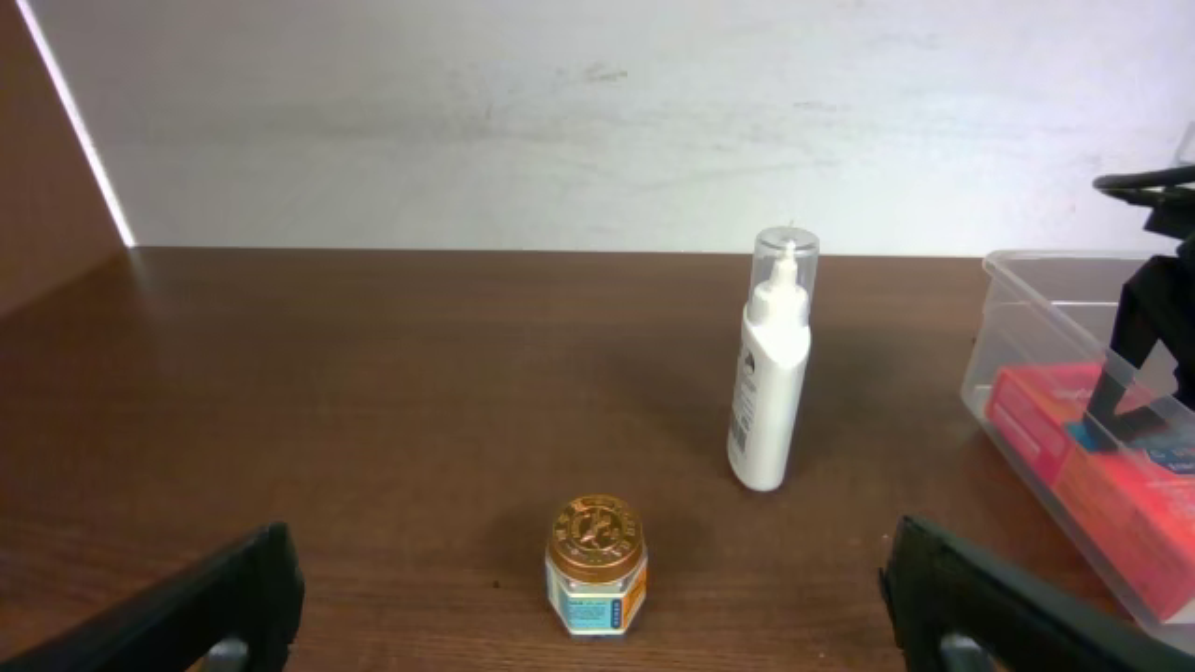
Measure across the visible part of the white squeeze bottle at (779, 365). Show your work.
Physical span ≈ 3.2 cm
Edges: (739, 361), (804, 369)
Span in pixels = sqrt((804 - 739)^2 + (369 - 361)^2) = 65 px
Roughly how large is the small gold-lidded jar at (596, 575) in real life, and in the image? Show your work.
Physical span ≈ 5.9 cm
Edges: (596, 495), (596, 633)
Span in pixels = 633 - 495 = 138 px
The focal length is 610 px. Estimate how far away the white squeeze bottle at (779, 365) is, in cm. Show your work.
Depth = focal length * physical span / span in pixels = 610 * 3.2 / 65 = 30.0 cm
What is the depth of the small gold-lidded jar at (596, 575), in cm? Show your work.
Depth = focal length * physical span / span in pixels = 610 * 5.9 / 138 = 26.1 cm
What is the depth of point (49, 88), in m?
0.584
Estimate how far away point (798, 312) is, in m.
0.299
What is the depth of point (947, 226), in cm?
60.5
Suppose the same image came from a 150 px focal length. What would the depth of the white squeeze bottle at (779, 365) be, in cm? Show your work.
Depth = focal length * physical span / span in pixels = 150 * 3.2 / 65 = 7.4 cm
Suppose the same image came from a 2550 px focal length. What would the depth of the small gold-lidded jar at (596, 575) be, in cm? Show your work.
Depth = focal length * physical span / span in pixels = 2550 * 5.9 / 138 = 109.0 cm
